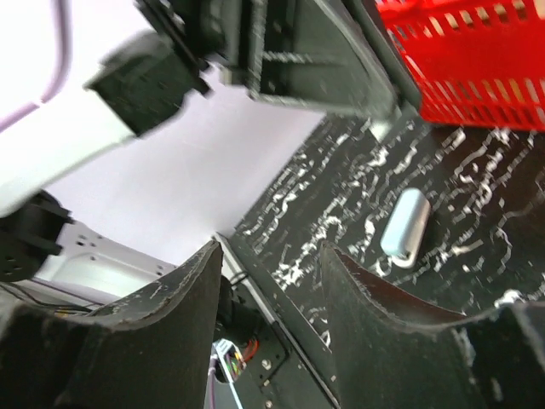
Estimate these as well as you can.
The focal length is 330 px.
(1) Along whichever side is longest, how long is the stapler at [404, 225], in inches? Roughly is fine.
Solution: I'd guess 4 inches.
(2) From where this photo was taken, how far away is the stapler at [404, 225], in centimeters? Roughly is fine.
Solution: Roughly 43 centimeters from the viewpoint.
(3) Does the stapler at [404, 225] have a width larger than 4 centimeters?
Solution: Yes.
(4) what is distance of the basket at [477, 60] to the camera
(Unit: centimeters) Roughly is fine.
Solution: 36 centimeters.
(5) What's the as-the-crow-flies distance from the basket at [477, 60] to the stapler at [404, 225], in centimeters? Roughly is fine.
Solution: They're about 21 centimeters apart.
